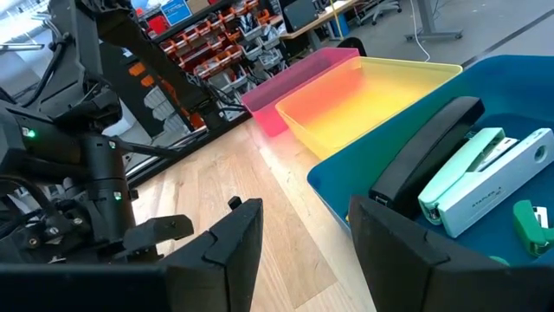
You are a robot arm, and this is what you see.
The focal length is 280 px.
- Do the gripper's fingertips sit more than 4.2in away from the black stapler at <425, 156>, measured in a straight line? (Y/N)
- Y
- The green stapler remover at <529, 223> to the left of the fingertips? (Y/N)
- N
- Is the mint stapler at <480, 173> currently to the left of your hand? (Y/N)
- N
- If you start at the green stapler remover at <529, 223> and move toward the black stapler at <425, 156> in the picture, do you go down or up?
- up
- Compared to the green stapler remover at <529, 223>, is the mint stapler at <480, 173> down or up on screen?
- up
